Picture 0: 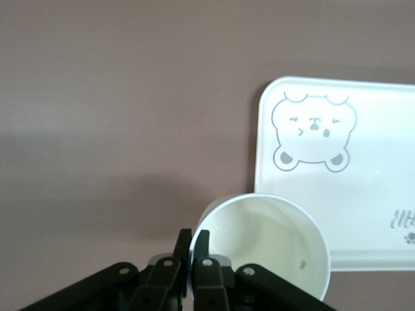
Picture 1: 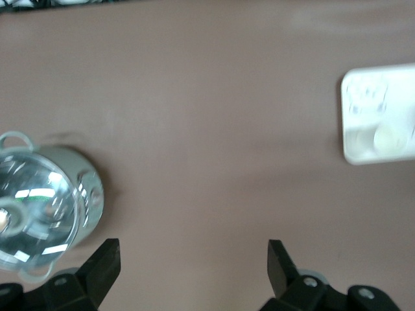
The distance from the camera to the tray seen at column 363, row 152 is 24.7 in.
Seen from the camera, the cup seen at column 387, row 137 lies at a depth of 24.7 in.
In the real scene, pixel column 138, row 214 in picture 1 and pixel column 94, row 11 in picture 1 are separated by 19.7 in, point to point.
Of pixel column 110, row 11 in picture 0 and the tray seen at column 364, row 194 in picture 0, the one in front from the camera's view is pixel column 110, row 11 in picture 0.
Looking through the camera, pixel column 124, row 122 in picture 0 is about 10.6 in away.
